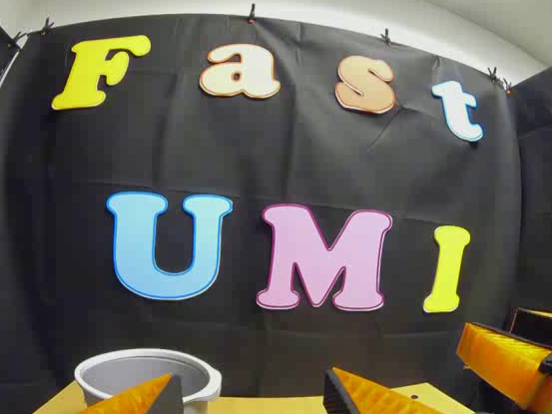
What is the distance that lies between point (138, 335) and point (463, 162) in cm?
115.8

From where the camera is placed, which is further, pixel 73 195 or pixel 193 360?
pixel 73 195

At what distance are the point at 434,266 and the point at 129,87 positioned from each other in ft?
3.588

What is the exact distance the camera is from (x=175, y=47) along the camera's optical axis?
2.873ft

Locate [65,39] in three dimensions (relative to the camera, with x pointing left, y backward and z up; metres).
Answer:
(0.749, -0.843, 0.750)

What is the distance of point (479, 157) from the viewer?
0.947 m

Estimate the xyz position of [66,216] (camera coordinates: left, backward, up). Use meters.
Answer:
(0.577, -0.748, -0.017)

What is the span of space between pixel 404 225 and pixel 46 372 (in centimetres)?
118.3

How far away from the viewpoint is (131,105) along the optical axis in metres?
0.826

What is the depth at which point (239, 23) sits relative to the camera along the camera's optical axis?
92.0cm

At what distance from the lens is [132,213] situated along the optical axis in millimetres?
773

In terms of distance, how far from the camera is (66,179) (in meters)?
0.766

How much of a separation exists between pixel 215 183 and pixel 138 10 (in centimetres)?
86.9

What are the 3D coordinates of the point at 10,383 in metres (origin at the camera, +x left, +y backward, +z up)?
(0.849, -0.598, -0.621)

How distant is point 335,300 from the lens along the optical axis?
2.612 feet

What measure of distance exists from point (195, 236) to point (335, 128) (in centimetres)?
52.2

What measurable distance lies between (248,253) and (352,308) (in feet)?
1.078

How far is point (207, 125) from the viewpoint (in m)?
0.841

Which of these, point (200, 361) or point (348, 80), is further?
point (348, 80)

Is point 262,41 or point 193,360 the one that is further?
point 262,41

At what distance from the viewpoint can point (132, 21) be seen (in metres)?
0.879
